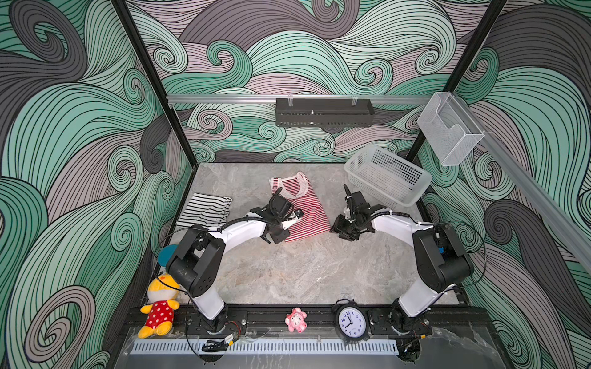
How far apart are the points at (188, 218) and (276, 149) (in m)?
0.55
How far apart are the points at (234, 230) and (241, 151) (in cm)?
76.3
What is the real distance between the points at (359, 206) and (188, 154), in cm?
92.1
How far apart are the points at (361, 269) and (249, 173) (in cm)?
70.9
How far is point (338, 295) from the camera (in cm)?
81.0
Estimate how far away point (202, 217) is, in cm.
99.4
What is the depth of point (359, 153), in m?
1.15
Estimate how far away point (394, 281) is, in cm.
84.2
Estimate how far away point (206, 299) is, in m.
0.56
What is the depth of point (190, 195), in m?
1.10
